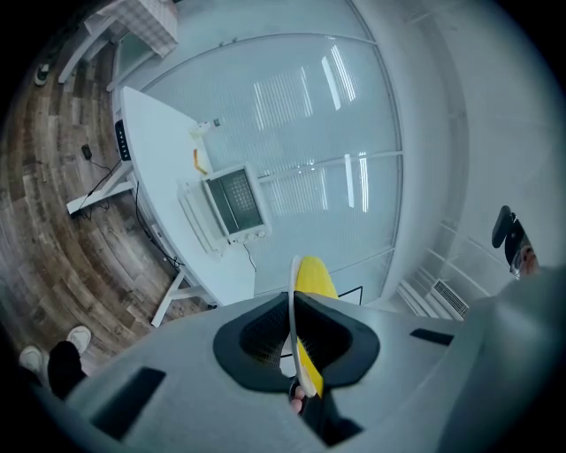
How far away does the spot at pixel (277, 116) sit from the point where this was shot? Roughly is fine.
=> 0.71m or so.
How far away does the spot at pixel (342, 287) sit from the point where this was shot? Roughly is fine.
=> 1.48m or so.
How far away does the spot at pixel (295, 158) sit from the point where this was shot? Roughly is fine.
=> 0.85m or so.
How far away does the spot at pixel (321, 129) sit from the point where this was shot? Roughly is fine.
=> 0.78m or so.
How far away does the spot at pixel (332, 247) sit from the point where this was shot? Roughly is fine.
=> 1.21m or so.
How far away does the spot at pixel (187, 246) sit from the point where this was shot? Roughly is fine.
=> 0.40m or so.
